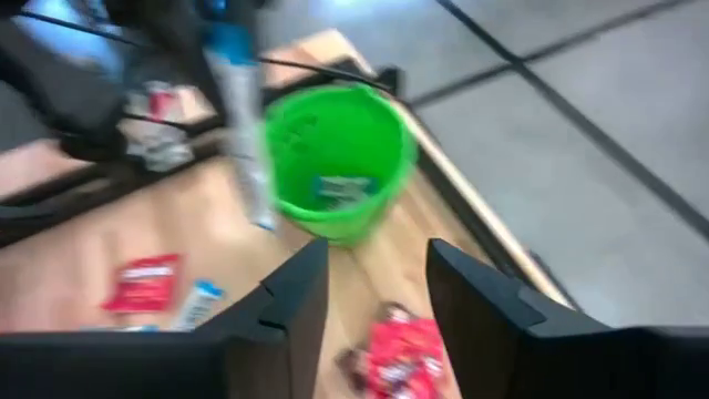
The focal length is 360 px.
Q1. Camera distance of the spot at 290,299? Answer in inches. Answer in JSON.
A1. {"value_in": 2.7}

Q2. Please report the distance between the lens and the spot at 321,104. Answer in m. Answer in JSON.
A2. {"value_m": 0.413}

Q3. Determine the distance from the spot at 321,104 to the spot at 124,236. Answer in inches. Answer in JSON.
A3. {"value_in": 12.7}

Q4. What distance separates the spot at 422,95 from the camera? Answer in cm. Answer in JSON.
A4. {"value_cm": 176.6}

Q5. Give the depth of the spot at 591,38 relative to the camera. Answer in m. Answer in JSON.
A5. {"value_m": 1.901}

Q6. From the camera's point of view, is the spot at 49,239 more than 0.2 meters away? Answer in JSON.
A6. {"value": true}

